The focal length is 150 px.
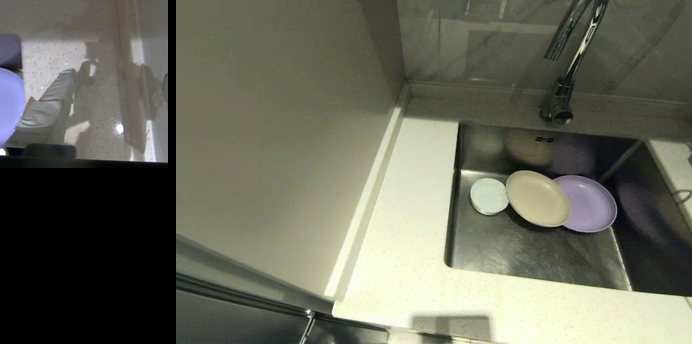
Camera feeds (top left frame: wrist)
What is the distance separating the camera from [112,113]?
229mm

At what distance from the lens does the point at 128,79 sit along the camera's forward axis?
23.1cm

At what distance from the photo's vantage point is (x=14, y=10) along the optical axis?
23.7 cm

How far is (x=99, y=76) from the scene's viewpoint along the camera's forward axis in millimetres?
236

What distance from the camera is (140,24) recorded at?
0.221m

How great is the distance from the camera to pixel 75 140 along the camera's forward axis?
22.0 cm

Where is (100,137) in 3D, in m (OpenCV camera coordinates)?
(0.025, 0.080, 0.223)

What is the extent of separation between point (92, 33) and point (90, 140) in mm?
168

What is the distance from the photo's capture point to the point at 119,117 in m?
0.228

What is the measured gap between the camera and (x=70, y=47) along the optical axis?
238 mm

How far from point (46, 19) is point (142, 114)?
0.208 metres

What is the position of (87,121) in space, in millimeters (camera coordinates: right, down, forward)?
(6, 56, 225)

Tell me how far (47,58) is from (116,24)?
127mm

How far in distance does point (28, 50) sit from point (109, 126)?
0.537ft

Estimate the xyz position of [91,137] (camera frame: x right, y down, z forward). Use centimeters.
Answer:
(1.1, 8.0, 22.3)

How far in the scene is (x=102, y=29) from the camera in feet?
0.809

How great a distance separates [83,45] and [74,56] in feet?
0.081

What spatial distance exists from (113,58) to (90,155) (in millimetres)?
152
